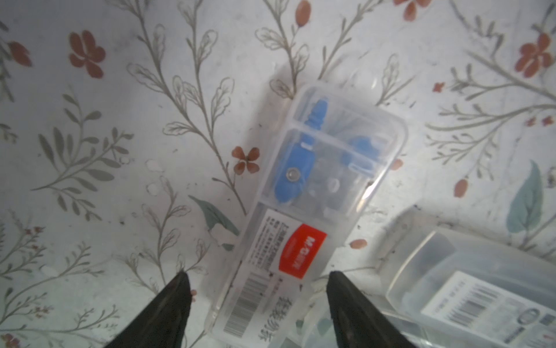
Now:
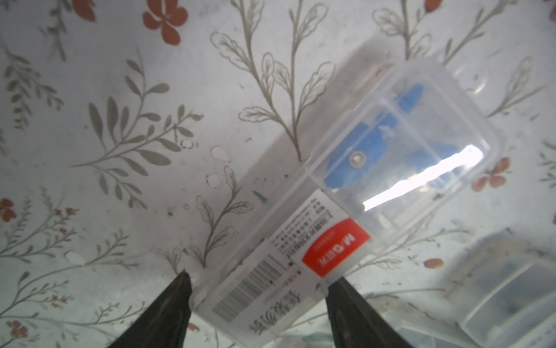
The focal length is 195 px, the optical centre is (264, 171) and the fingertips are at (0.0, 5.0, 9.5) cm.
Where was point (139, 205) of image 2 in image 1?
[95, 217]
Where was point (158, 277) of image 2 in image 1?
[122, 280]
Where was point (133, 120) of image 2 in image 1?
[77, 144]
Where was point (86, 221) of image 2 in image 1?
[53, 237]
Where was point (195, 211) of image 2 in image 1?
[143, 218]
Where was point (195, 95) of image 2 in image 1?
[124, 118]
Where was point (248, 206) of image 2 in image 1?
[186, 209]
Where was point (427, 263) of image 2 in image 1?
[352, 244]
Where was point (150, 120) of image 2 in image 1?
[90, 143]
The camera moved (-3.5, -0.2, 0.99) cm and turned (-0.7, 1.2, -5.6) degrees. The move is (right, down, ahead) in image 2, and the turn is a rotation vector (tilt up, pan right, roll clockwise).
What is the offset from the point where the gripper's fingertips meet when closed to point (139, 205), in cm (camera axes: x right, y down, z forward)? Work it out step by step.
Same point in image 1: (95, 217)
Lens distortion: small
Corrected for the turn = (95, 217) rotated by (0.7, -1.2, 5.6) degrees = (84, 198)
Shift in x = 84 - 139 = -55 px
Pixels from centre = 84 - 264 = -180 px
Depth = (focal length · move right - pixels from centre · move ahead) / shift = (195 · (-3.5) - (-180) · 0.99) / (-55) = (-682.5 - (-178.2)) / (-55) = -504.3 / (-55) = 9.2 cm
Right of the camera = (x - centre x) · depth / focal length = (139 - 264) · 9.2 / 195 = -5.9 cm
Down from the camera = (y - centre y) · depth / focal length = (205 - 171) · 9.2 / 195 = 1.6 cm
From the fingertips = (right, down, depth) - fingertips = (-5.9, 1.6, 9.2) - (0.0, 5.0, 9.5) = (-5.9, -3.4, -0.3) cm
If I closed now, would that point be between the fingertips? no
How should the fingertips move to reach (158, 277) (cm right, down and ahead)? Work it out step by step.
Same point in image 1: (122, 280)
Lens distortion: small
Corrected for the turn = (122, 280) rotated by (0.7, -1.2, 5.6) degrees = (107, 264)
Shift in x = 107 - 158 = -51 px
Pixels from centre = 107 - 264 = -157 px
Depth = (focal length · move right - pixels from centre · move ahead) / shift = (195 · (-3.5) - (-157) · 0.99) / (-51) = (-682.5 - (-155.43)) / (-51) = -527.07 / (-51) = 10.3 cm
Right of the camera ≈ -5.6 cm
Down from the camera ≈ 5.2 cm
From the fingertips = (right, down, depth) - fingertips = (-5.6, 5.2, 10.3) - (0.0, 5.0, 9.5) = (-5.6, 0.2, 0.8) cm
If I closed now, would that point be between the fingertips? no
